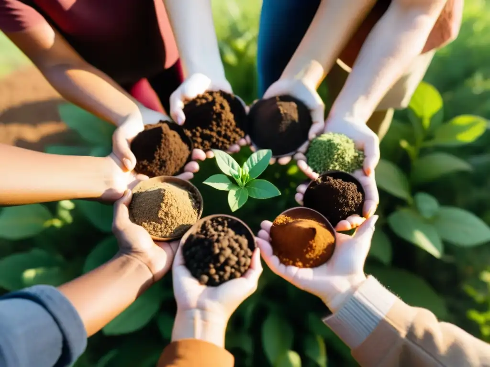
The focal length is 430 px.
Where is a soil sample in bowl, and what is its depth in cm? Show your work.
Pixel: (218, 251)
Endpoints: (190, 272), (247, 229)
Apparent size = √((247 - 190)² + (272 - 229)²) = 71 px
True size ≈ 8.5 cm
Distance from the camera = focal length × true size / apparent size = 430 × 8.5 / 71 = 51.5 cm
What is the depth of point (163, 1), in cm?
64.1
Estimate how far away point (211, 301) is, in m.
0.49
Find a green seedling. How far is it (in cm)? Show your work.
Pixel: (243, 178)
Endpoints: (207, 178), (276, 187)
Apparent size = √((276 - 207)² + (187 - 178)²) = 70 px
True size ≈ 8.8 cm
Distance from the camera = focal length × true size / apparent size = 430 × 8.8 / 70 = 54.1 cm
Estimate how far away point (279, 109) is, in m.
0.60
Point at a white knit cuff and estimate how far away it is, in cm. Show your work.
Pixel: (361, 312)
Endpoints: (339, 337), (384, 287)
Apparent size = √((384 - 339)² + (337 - 287)²) = 67 px
True size ≈ 7.4 cm
Distance from the camera = focal length × true size / apparent size = 430 × 7.4 / 67 = 47.5 cm
